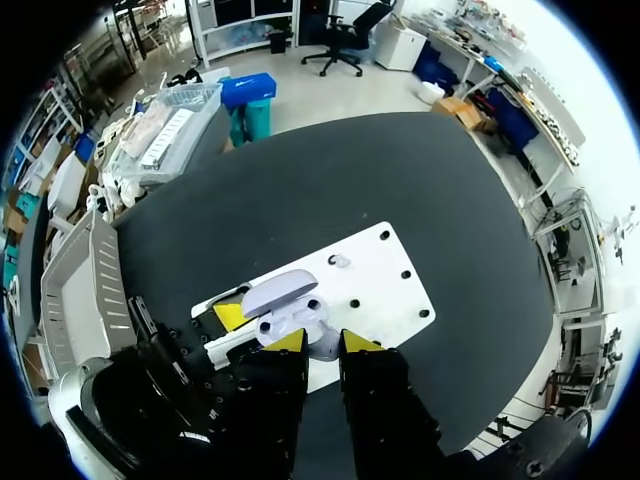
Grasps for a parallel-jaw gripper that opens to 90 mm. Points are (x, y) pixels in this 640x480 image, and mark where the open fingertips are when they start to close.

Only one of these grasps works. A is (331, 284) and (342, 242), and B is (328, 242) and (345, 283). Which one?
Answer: B

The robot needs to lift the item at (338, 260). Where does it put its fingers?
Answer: [[317, 254], [358, 271]]

